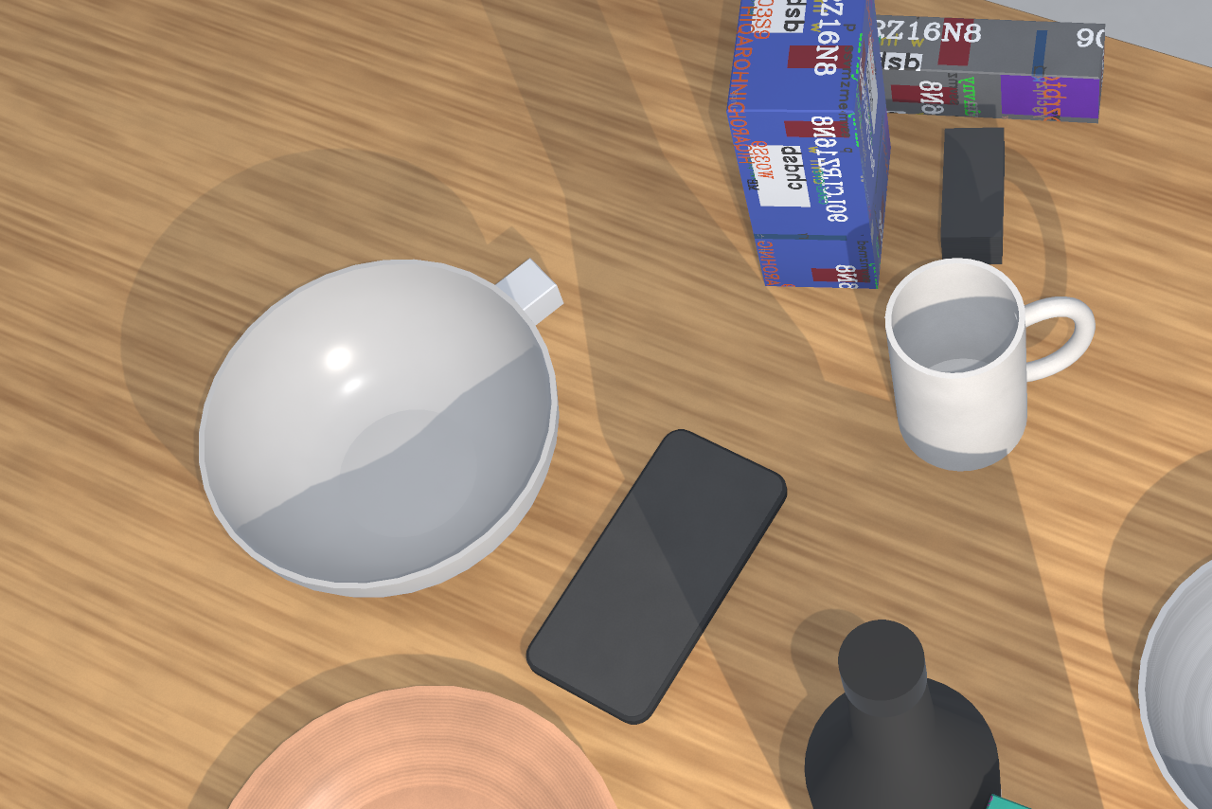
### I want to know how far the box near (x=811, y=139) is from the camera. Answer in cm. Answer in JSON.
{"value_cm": 106.0}

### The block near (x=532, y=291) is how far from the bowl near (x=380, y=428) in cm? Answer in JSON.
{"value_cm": 11.1}

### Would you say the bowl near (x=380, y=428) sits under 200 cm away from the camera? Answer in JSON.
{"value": true}

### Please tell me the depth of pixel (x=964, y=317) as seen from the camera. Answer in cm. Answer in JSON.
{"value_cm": 110.7}

